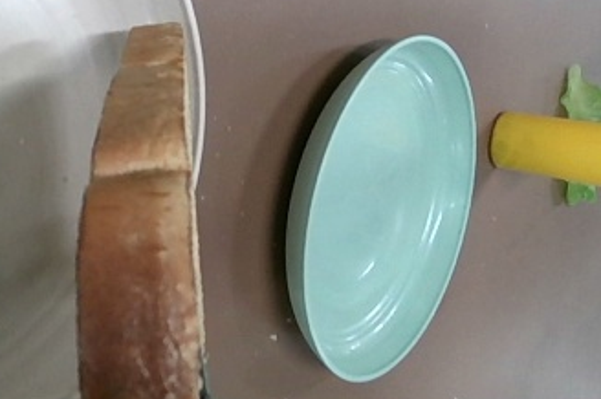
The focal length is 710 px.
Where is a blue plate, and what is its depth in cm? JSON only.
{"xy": [382, 196], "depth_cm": 42.9}
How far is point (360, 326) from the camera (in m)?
0.419
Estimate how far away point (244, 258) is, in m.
0.344
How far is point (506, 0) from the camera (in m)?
0.561
